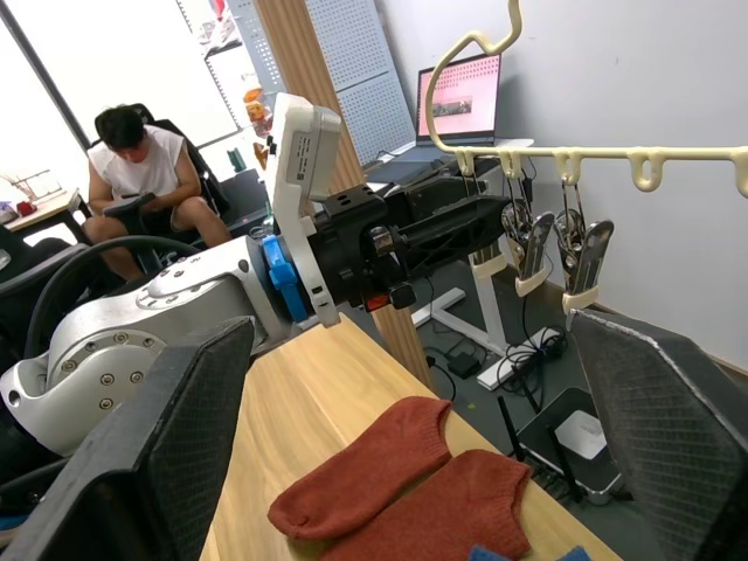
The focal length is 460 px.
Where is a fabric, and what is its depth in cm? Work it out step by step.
Pixel: (344, 493)
Edges: (286, 534), (447, 413)
Apparent span = √((447 - 286)² + (534 - 413)²) = 201 px
Real span ≈ 18.0 cm
Depth = focal length × real span / apparent span = 460 × 18.0 / 201 = 41.2 cm
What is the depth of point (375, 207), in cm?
23.3
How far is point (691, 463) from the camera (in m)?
0.066
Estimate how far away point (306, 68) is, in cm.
49.3
